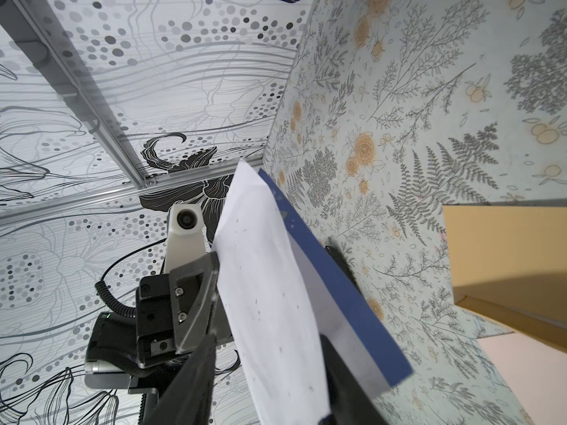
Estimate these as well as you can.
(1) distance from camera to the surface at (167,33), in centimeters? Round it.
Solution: That's 38 centimeters.
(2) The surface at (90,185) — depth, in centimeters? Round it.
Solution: 68 centimeters.
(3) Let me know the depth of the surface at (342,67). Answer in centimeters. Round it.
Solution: Its depth is about 37 centimeters.
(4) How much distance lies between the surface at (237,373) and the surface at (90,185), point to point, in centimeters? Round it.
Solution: Around 70 centimeters, point to point.
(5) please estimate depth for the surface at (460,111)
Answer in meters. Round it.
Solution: It's roughly 0.24 meters from the lens.
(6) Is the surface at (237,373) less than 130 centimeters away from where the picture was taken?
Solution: Yes.
